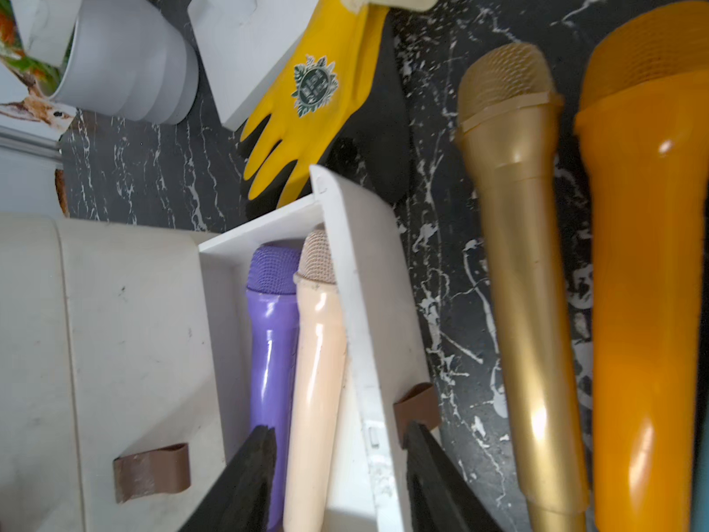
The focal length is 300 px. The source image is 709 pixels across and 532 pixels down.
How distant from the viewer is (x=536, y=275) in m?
0.151

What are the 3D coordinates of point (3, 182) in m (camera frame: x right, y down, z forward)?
(-0.649, -0.144, 0.517)

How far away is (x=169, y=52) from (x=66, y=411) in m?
0.322

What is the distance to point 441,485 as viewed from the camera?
0.228ft

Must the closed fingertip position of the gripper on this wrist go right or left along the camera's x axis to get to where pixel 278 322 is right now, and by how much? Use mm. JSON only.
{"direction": "left", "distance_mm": 54}

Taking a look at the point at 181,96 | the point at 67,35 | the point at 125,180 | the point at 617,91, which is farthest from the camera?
the point at 125,180

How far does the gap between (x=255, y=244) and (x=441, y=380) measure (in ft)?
0.521

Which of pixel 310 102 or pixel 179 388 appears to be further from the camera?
pixel 310 102

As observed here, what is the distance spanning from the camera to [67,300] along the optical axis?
5.75 inches

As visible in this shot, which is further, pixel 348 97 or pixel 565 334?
pixel 348 97

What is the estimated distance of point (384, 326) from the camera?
16.3 cm

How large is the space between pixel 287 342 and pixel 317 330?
0.138 ft

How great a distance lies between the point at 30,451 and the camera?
0.124 m

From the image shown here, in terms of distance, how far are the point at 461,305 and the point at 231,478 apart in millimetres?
164

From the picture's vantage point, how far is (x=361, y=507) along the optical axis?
0.233 meters

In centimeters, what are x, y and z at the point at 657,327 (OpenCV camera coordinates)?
(12.6, 2.4, 13.1)

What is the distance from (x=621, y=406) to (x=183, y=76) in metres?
0.437

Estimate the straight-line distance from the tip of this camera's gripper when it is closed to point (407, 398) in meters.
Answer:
0.077

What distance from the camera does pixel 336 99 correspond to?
214 mm

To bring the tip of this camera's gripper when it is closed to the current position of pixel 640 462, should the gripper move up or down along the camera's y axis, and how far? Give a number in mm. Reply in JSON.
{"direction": "down", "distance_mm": 28}

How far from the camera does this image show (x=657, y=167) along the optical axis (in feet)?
0.412

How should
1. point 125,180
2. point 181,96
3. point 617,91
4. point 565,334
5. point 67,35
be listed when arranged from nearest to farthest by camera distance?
point 617,91
point 565,334
point 67,35
point 181,96
point 125,180

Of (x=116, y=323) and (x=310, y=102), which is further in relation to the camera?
(x=310, y=102)

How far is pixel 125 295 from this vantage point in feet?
0.552

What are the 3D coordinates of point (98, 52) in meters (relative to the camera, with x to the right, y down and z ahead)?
(-0.224, -0.174, 0.250)

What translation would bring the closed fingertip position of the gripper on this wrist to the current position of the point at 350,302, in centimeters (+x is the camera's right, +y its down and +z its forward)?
(0.2, -3.4, 5.6)

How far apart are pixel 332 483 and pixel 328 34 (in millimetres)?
328
